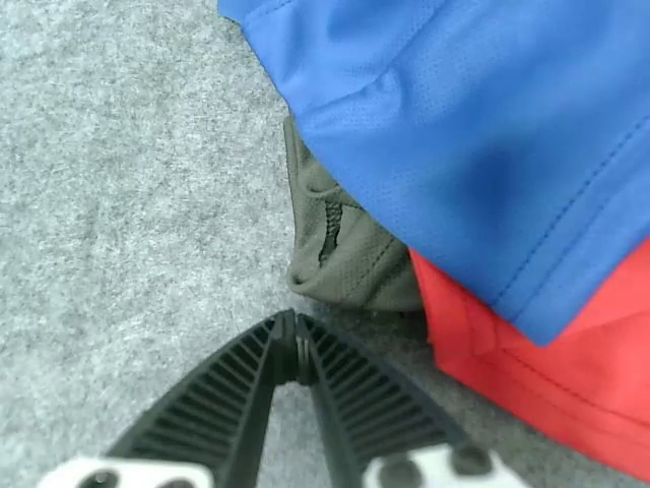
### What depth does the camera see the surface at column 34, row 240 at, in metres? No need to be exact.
approximately 0.17 metres

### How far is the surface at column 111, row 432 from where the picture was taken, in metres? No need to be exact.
approximately 0.15 metres

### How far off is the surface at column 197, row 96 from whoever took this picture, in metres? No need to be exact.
approximately 0.18 metres

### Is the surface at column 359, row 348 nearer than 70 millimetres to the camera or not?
no

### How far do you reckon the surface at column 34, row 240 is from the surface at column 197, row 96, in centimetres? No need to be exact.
approximately 8 centimetres

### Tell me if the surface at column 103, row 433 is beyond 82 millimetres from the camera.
yes

